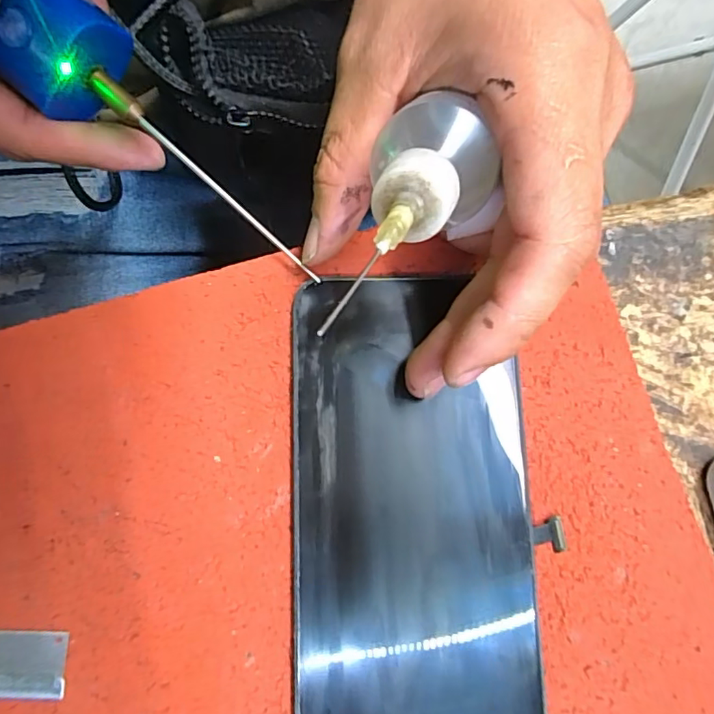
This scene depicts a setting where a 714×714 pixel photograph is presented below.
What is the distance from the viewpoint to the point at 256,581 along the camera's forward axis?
0.542 feet

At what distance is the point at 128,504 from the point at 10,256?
202 millimetres

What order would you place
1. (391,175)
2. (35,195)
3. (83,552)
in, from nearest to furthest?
(391,175), (83,552), (35,195)

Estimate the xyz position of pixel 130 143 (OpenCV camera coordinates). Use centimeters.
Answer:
(-8.1, -7.6, 18.2)

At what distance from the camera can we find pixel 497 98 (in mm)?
132

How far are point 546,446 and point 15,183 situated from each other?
12.52 inches

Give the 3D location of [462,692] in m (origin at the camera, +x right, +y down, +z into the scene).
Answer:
(0.031, 0.101, 0.162)

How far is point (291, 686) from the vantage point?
0.160 meters

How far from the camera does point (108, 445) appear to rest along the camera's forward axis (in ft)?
0.547

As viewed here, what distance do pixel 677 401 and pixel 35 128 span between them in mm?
239

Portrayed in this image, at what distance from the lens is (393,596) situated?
0.544ft

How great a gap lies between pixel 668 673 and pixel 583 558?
4.2 cm

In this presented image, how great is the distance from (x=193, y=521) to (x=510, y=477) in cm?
10.4

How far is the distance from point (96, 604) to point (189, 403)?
0.226ft

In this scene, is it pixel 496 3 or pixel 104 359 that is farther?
pixel 104 359

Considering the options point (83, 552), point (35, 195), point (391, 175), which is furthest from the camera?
point (35, 195)

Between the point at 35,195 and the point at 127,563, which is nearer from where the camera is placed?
the point at 127,563

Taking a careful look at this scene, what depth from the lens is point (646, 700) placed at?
17.2 centimetres

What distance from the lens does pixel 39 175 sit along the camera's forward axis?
30.1 cm

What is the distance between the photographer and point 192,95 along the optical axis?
22.4 centimetres

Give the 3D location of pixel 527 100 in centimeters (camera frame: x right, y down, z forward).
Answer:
(3.9, -6.0, 12.8)

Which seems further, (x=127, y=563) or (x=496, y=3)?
(x=127, y=563)

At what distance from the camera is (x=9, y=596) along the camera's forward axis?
15.4 centimetres
